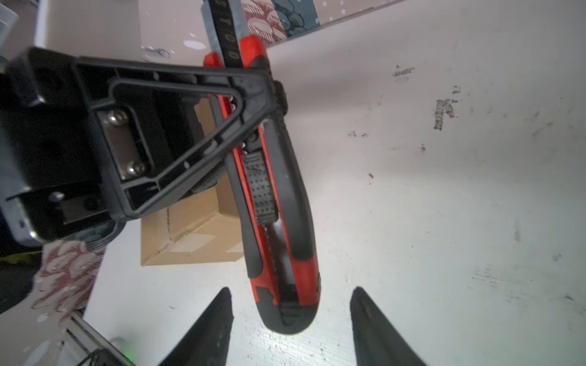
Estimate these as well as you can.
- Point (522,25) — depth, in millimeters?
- 273 mm.
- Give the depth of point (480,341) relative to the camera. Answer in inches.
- 8.5 in.
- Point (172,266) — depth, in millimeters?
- 458 mm.
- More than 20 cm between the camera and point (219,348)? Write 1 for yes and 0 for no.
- 0
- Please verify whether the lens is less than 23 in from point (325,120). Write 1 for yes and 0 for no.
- 1
